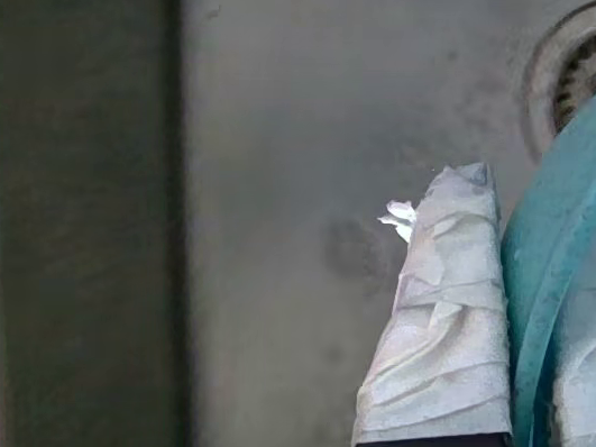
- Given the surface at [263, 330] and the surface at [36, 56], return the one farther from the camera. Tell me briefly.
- I think the surface at [263, 330].
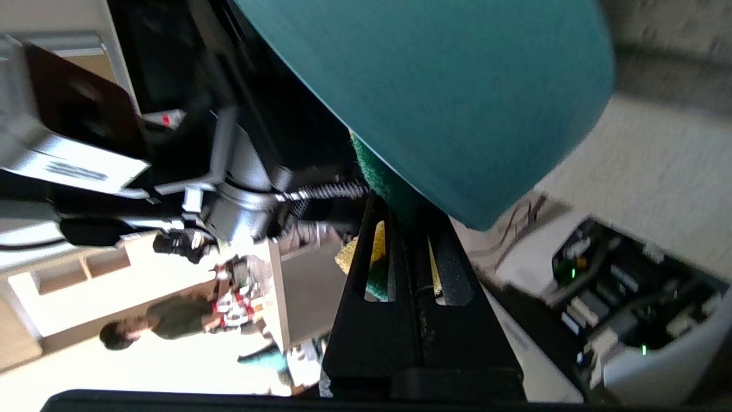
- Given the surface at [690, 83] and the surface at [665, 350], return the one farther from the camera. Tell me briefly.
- I think the surface at [665, 350].
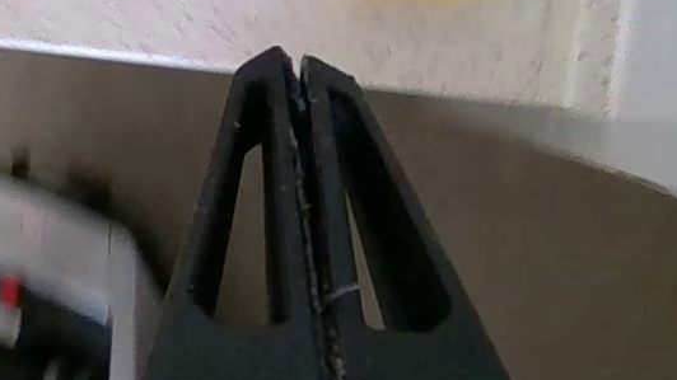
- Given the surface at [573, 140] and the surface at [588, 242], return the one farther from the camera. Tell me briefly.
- I think the surface at [588, 242].
